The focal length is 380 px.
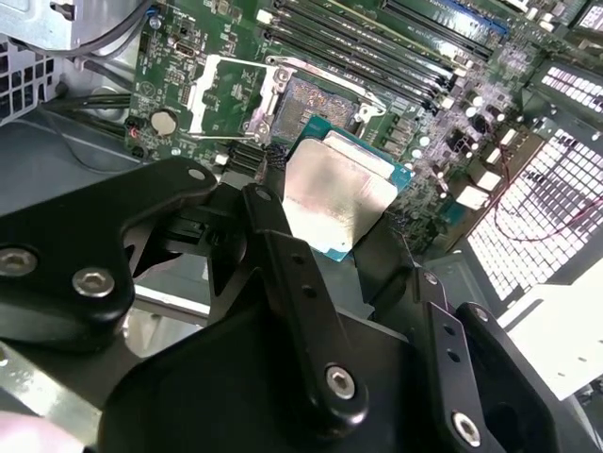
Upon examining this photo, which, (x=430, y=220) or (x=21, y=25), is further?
(x=430, y=220)

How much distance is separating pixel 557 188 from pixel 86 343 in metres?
0.293

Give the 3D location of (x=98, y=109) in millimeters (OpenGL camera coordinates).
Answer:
(-172, 99, -317)

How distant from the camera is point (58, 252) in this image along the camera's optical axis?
0.065m

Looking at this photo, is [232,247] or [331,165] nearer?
[232,247]

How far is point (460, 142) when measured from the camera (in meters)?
0.309

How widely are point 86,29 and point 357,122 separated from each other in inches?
7.77

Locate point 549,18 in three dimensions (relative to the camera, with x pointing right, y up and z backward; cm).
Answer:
(14.0, 11.6, -20.7)

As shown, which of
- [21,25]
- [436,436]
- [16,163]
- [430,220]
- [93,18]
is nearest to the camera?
[436,436]

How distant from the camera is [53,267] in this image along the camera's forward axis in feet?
0.205

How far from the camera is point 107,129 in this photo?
0.332 meters

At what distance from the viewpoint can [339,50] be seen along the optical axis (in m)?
0.275

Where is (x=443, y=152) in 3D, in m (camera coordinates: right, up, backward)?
(0.124, 0.062, -0.322)

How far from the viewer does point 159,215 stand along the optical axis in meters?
0.089

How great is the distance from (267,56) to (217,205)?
0.214 metres

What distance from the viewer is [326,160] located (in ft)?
0.451

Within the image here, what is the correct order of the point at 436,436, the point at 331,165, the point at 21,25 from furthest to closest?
the point at 21,25
the point at 331,165
the point at 436,436

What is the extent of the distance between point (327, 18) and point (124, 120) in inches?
7.09

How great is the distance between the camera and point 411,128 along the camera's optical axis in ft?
1.019

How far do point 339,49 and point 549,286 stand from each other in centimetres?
21.2

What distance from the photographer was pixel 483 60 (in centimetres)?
27.7

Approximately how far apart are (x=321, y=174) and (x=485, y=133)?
0.736 ft

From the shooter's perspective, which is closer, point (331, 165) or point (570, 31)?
point (331, 165)
